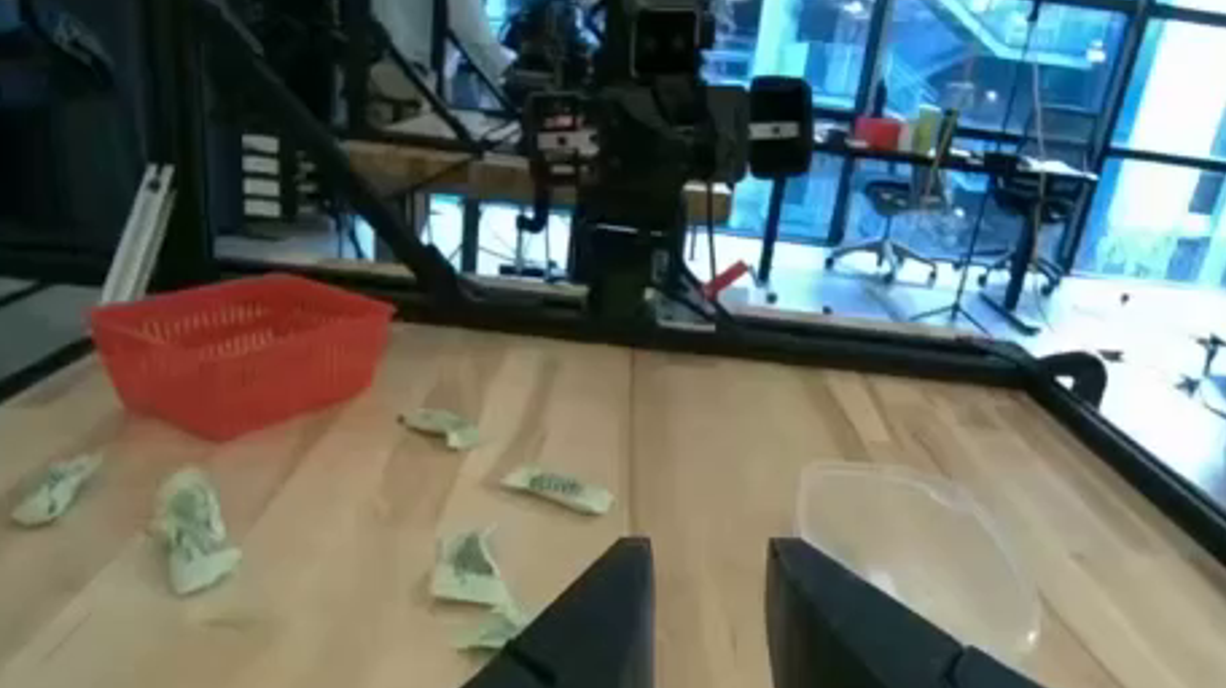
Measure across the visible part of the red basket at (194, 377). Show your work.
Real size ~ 16.1 cm
Opposite edges: (113, 383), (387, 328)
Size in pixels = sqrt((387 - 113)**2 + (383 - 328)**2) = 279 px
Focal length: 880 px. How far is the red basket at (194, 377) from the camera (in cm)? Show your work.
Depth = focal length * real size / size in pixels = 880 * 16.1 / 279 = 50.8 cm
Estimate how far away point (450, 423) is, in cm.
55.5
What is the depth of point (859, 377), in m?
0.746
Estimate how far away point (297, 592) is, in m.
0.378
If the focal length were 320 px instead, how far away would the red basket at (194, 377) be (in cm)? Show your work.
Depth = focal length * real size / size in pixels = 320 * 16.1 / 279 = 18.5 cm
